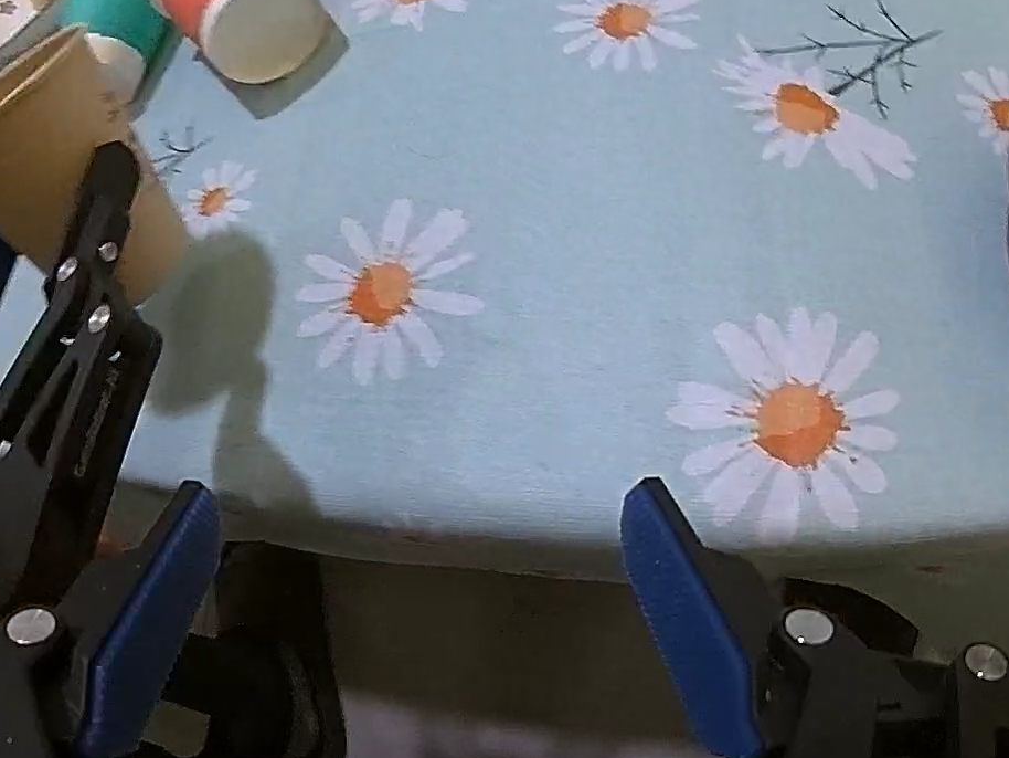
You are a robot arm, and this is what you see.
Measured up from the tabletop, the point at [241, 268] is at 0.0 cm.
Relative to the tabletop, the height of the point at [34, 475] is 8.4 cm.
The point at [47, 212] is 8.2 cm above the tabletop.
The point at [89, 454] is 7.4 cm above the tabletop.
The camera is 17.4 cm above the tabletop.
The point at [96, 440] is 7.3 cm above the tabletop.
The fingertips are 5.3 cm off the tabletop.
